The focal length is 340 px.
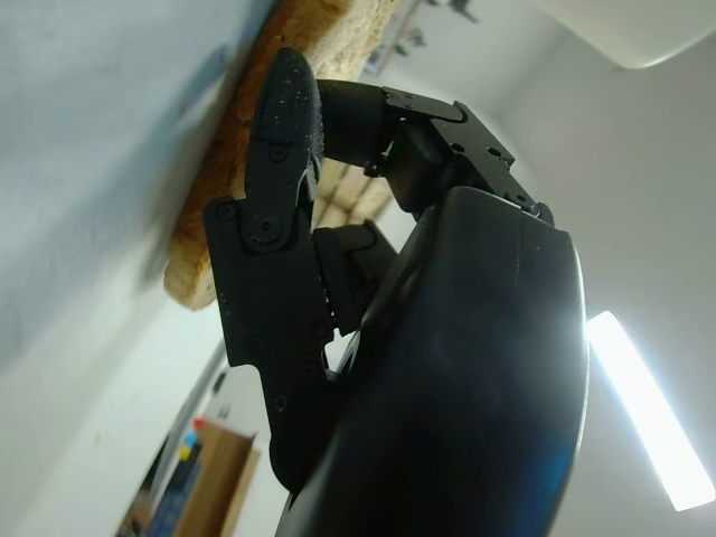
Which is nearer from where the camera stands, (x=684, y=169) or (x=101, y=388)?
(x=101, y=388)

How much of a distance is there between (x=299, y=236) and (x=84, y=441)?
0.135 m

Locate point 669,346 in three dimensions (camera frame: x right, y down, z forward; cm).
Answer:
(194.3, 49.4, 199.5)

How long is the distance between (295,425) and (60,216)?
0.194ft

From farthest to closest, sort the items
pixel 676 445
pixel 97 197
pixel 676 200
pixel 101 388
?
pixel 676 200
pixel 676 445
pixel 101 388
pixel 97 197

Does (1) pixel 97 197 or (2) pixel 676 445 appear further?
(2) pixel 676 445

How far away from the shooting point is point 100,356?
10.9 cm

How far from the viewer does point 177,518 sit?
2.549 metres

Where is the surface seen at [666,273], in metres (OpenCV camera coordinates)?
(2.063, 0.059, 2.148)

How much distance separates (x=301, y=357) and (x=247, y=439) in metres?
3.658

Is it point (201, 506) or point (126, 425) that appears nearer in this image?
point (126, 425)

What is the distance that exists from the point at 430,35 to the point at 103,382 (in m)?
4.133

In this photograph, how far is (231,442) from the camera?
10.277ft

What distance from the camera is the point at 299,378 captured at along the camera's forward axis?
0.071 metres

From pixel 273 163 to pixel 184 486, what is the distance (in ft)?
11.206

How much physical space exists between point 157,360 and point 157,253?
0.110 m

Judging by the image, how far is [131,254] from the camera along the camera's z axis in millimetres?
95

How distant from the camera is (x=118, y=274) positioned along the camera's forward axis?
9.3cm

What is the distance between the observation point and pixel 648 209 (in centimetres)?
237.2

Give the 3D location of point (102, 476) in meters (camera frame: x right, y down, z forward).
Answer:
(-0.150, 0.129, 0.202)

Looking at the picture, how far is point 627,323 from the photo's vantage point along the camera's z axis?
223.8 cm

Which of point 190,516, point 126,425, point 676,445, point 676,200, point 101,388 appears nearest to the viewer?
point 101,388

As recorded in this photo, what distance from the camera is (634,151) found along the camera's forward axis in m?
2.595
